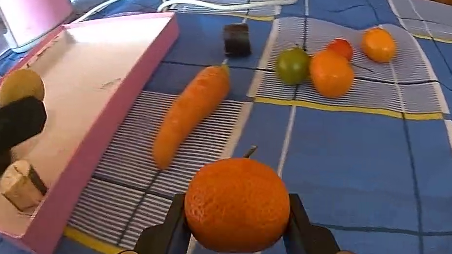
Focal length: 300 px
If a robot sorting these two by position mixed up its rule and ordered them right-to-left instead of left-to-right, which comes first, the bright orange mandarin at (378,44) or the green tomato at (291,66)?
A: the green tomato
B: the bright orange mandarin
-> B
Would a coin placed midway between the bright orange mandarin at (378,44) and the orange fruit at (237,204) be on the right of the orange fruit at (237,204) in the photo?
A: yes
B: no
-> A
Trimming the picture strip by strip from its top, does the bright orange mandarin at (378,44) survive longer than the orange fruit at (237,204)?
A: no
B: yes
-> A
